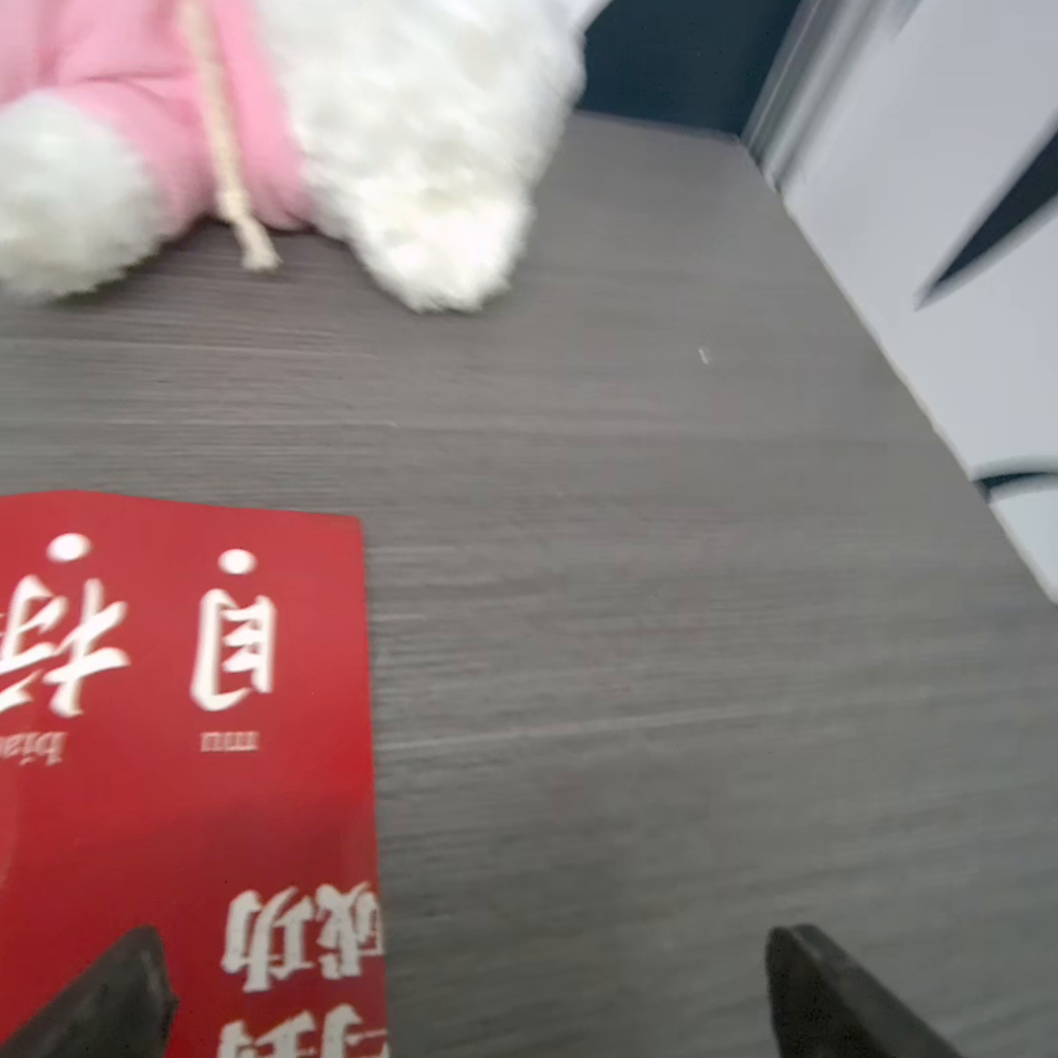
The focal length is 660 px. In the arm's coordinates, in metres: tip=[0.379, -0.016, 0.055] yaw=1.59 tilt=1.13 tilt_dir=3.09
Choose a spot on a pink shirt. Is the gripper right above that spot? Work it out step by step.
Pink shirt: pixel (89, 40)
Spot straight below the gripper: (458, 1000)
Offset right in the picture ≈ -0.119 m
Offset up in the picture ≈ 0.202 m
Picture right, in the arm's axes = (cos(yaw), sin(yaw)) = (cos(1.59), sin(1.59)) = (-0.019, 1.000)
Picture up, in the arm's axes = (-sin(yaw), cos(yaw)) = (-1.000, -0.019)
Move = offset right × picture right + offset up × picture up = -0.119 × (-0.019, 1.000) + 0.202 × (-1.000, -0.019) = (-0.200, -0.123) m
New position = tip + move = (0.379, -0.016) + (-0.200, -0.123) = (0.179, -0.139) m
Length of the move = √((-0.200)² + (-0.123)²) = 0.235 m
Lined up (within 0.02 m)? 0.235 ≥ 0.02, so no
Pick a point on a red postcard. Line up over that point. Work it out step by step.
Red postcard: pixel (121, 768)
Spot straight below the gripper: (458, 1000)
Offset right in the picture ≈ -0.072 m
Offset up in the picture ≈ 0.036 m
Picture right, in the arm's axes = (cos(yaw), sin(yaw)) = (cos(1.59), sin(1.59)) = (-0.019, 1.000)
Picture up, in the arm's axes = (-sin(yaw), cos(yaw)) = (-1.000, -0.019)
Move = offset right × picture right + offset up × picture up = -0.072 × (-0.019, 1.000) + 0.036 × (-1.000, -0.019) = (-0.035, -0.073) m
New position = tip + move = (0.379, -0.016) + (-0.035, -0.073) = (0.344, -0.089) m
Length of the move = √((-0.035)² + (-0.073)²) = 0.081 m
Lined up to begin with (within 0.02 m)? 0.081 ≥ 0.02, so no
